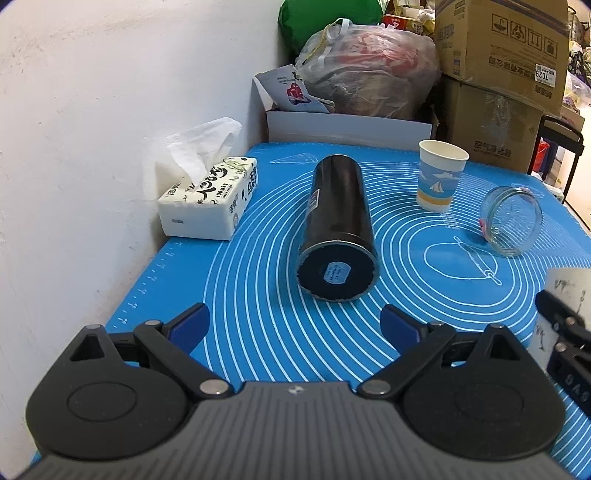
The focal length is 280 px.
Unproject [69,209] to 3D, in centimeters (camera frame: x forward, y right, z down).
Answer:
(18.1, -20.1, -2.7)

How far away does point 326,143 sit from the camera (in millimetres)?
568

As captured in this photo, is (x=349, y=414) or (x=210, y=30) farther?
(x=210, y=30)

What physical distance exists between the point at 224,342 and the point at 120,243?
0.523 feet

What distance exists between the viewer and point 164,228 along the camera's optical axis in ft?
1.004

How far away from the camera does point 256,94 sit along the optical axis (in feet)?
1.831

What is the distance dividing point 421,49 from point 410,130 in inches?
9.55

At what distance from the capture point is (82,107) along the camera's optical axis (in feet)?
0.558

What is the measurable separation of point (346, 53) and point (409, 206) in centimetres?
42.9

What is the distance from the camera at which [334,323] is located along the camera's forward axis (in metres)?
0.219

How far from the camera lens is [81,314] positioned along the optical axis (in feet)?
0.644

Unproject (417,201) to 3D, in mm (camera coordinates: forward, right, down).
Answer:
(365, 172, -56)

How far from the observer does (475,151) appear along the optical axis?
1.789 ft

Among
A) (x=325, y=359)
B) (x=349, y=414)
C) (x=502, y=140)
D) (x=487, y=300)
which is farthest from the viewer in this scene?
(x=502, y=140)

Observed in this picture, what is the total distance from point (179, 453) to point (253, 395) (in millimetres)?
24

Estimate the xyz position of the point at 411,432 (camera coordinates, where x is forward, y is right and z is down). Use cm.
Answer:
(4.2, 2.3, 3.9)

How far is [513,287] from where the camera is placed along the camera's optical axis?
0.753 feet

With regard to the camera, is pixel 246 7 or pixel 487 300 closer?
pixel 487 300

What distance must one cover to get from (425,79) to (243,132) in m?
0.453

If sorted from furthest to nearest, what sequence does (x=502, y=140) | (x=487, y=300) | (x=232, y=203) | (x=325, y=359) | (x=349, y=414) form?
1. (x=502, y=140)
2. (x=232, y=203)
3. (x=487, y=300)
4. (x=325, y=359)
5. (x=349, y=414)

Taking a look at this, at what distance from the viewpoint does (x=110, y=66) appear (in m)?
0.185

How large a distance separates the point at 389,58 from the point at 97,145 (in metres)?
0.589

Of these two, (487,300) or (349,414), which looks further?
(487,300)
